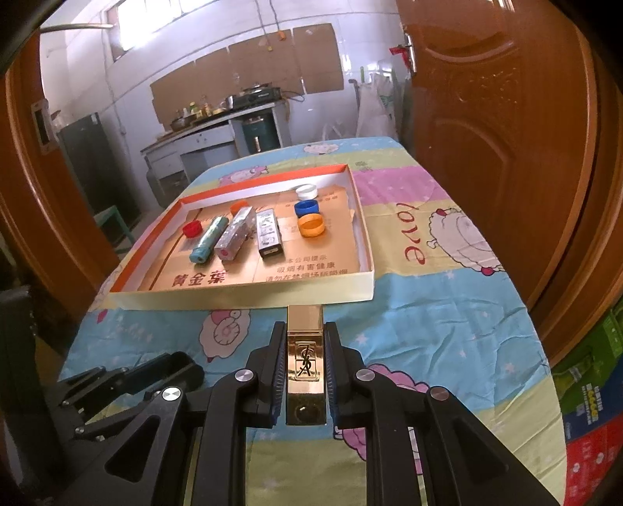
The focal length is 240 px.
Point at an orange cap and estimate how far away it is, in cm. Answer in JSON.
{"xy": [310, 224], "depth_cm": 26.7}
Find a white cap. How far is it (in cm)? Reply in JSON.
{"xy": [306, 192], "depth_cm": 33.6}
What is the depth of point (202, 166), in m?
1.853
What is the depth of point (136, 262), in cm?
27.2
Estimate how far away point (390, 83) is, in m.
1.080
